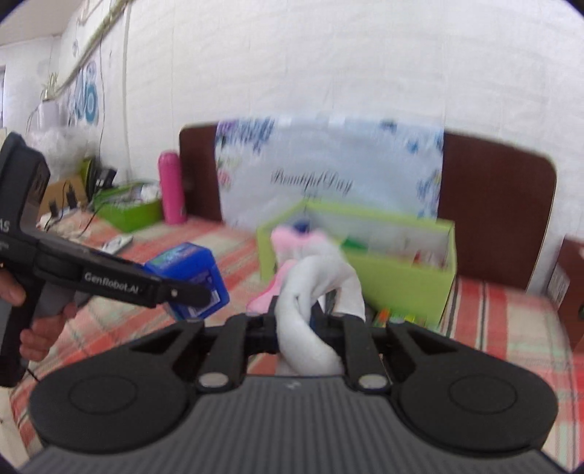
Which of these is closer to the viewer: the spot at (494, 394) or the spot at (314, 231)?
spot at (494, 394)
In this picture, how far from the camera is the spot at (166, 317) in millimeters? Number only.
345
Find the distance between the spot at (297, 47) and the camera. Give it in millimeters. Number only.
438
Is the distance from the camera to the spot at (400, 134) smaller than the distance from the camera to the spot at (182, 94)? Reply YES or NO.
YES
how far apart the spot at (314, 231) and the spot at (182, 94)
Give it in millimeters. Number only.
523
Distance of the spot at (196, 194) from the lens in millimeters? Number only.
694
